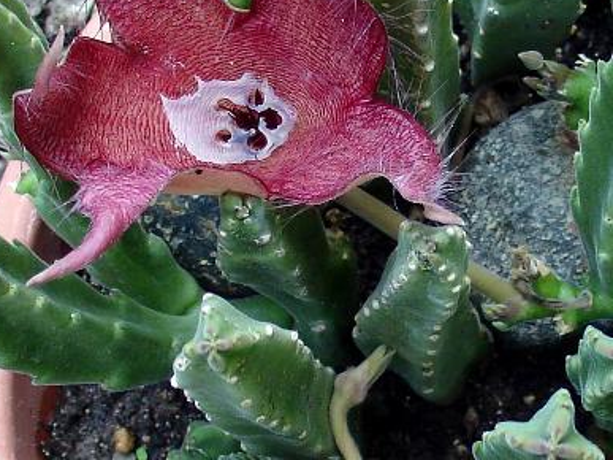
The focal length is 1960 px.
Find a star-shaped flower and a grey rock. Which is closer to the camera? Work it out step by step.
Star-shaped flower: pixel (217, 76), depth: about 40.8 cm
Grey rock: pixel (525, 200), depth: about 45.7 cm
Compare the depths: 40.8 < 45.7
Answer: star-shaped flower
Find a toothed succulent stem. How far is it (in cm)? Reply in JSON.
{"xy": [10, 72], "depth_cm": 39.2}
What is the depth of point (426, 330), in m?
0.401
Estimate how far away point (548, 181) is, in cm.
45.7
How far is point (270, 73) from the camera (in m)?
0.406
